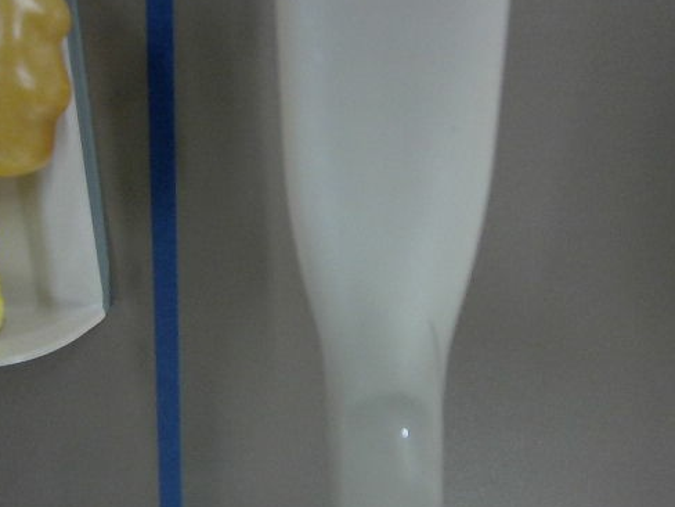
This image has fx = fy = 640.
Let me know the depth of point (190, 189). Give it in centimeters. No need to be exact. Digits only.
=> 26
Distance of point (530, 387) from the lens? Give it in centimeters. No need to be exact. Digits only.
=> 31
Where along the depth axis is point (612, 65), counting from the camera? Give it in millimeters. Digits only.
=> 266
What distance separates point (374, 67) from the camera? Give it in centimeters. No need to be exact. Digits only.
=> 14
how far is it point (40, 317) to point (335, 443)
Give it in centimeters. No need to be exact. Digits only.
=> 19
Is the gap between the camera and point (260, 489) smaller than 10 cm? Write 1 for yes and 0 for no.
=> 0
